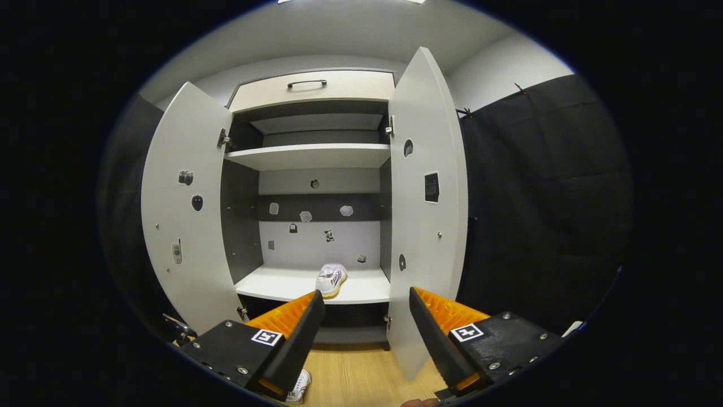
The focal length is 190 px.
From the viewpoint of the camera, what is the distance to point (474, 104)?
1.226 meters

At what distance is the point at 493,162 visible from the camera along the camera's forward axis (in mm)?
749

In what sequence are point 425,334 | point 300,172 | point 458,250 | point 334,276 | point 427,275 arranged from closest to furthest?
point 425,334
point 458,250
point 427,275
point 334,276
point 300,172

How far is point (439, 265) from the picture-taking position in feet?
0.667

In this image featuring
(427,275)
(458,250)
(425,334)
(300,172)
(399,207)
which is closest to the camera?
(425,334)

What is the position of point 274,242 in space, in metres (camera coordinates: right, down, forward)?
(-0.350, 0.157, 0.649)

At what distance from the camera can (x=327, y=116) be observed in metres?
0.508

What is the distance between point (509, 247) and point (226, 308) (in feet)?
3.712

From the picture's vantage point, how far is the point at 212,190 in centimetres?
33.7

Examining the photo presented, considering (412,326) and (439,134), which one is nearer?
(439,134)

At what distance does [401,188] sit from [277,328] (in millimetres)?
336

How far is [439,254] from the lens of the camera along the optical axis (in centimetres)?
20.8

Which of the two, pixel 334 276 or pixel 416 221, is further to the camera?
pixel 334 276

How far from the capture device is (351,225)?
0.683 metres

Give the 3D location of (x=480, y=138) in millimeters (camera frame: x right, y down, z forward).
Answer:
(679, -457, 818)

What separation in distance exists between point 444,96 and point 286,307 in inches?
11.61

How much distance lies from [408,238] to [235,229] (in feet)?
1.665

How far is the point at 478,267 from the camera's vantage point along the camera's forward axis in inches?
31.27

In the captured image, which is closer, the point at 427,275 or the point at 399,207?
the point at 427,275

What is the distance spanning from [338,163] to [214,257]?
0.499m

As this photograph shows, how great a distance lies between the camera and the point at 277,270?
592 mm

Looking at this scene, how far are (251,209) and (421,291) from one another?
0.639 m

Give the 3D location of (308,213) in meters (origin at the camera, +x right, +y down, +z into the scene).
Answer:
(-0.205, 0.026, 0.664)
